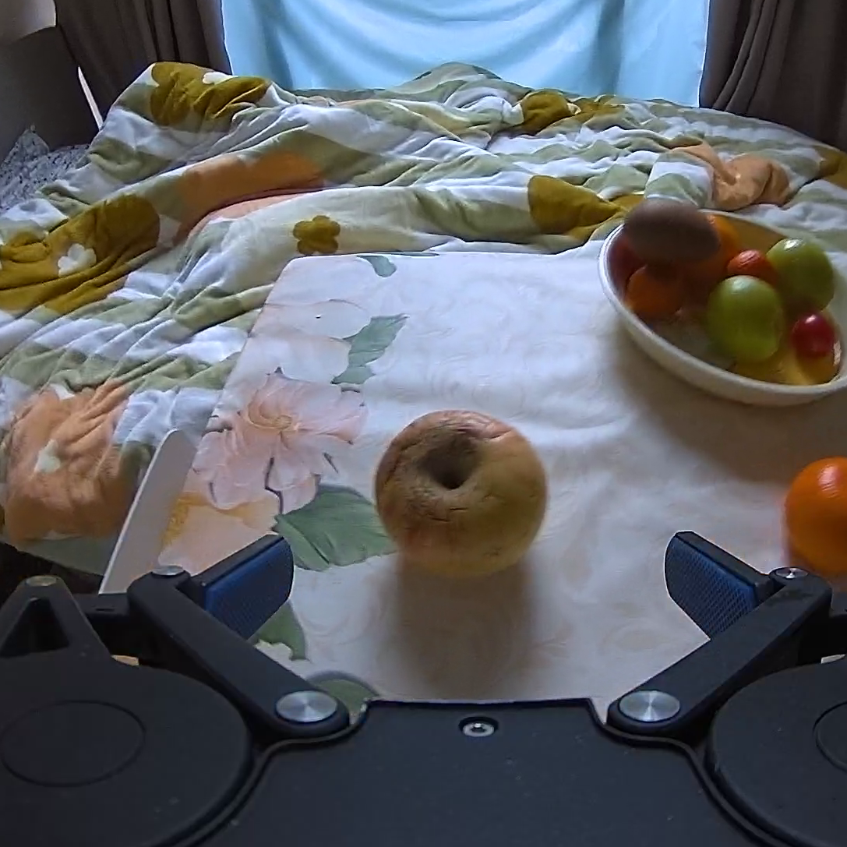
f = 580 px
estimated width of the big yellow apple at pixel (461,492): 68 millimetres
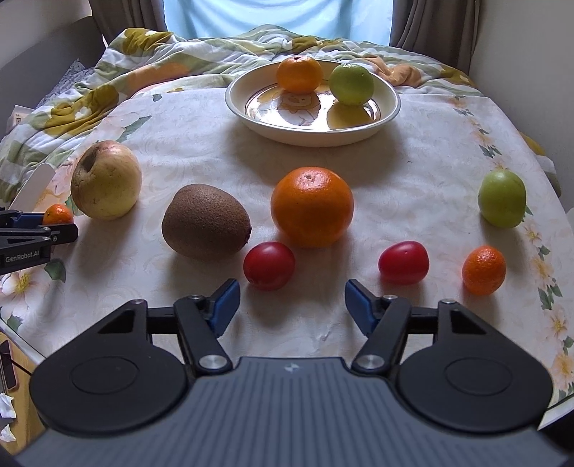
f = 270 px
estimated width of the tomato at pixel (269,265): 32 millimetres
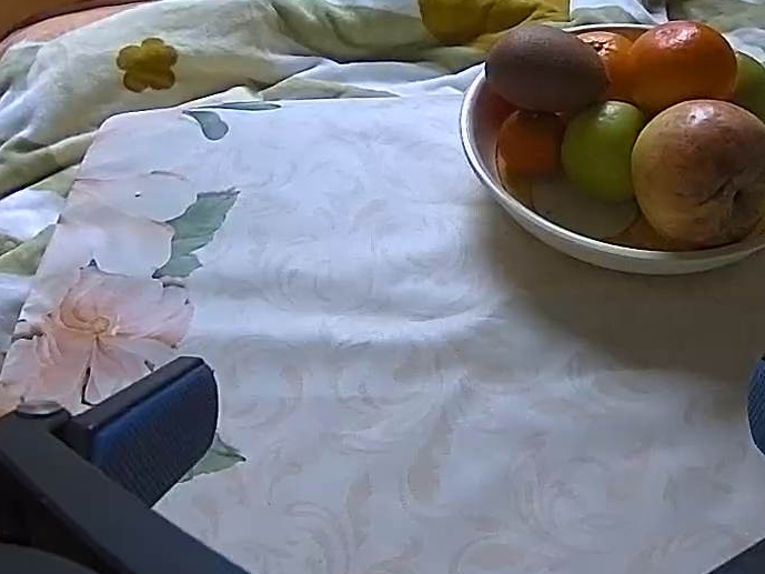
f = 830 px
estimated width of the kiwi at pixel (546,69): 61 millimetres
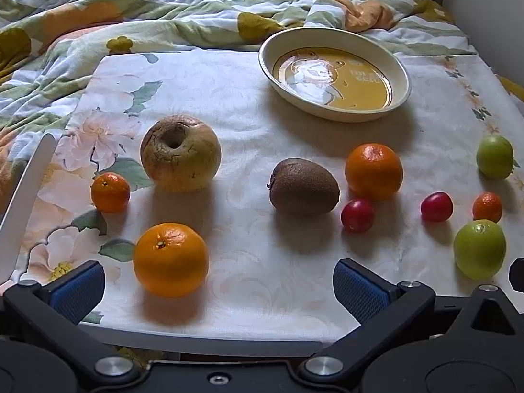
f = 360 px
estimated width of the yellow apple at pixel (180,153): 69 millimetres
